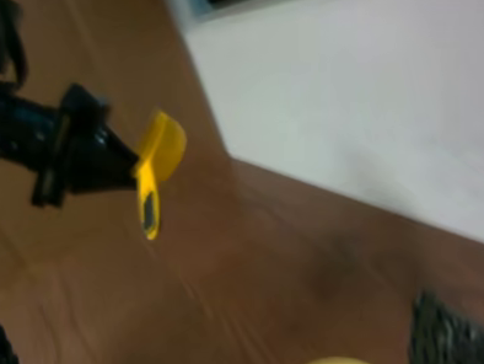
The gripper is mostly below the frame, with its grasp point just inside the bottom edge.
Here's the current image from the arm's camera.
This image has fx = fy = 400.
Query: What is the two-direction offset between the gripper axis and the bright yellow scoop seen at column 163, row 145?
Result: 31 mm left and 31 mm down.
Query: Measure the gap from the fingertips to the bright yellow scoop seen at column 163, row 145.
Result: 279 mm.
